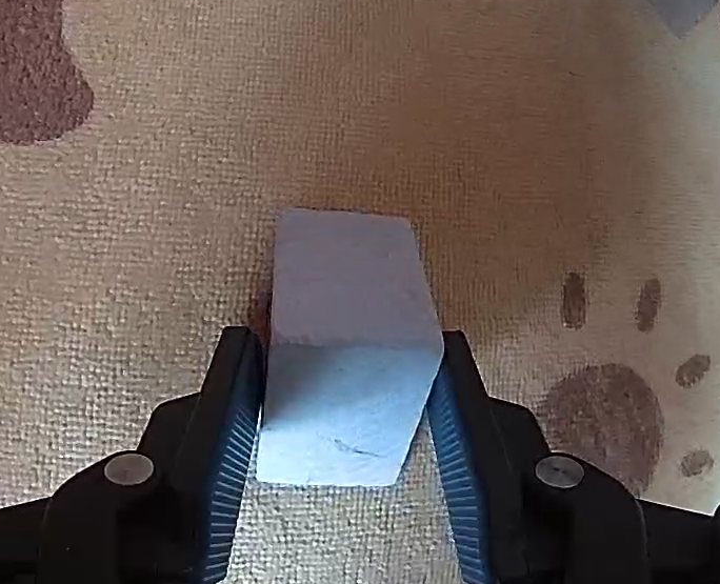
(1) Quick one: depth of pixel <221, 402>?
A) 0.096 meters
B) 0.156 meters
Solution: A
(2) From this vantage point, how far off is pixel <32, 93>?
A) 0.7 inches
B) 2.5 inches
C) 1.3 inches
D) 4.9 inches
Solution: D
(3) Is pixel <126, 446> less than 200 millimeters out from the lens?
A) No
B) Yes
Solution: B
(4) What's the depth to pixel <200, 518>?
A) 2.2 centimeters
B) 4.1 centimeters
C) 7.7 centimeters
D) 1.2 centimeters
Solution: C
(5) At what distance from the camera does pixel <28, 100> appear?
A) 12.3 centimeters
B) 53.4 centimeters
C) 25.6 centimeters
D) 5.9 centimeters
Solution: A
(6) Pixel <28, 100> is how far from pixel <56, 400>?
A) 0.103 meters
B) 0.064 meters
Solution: B
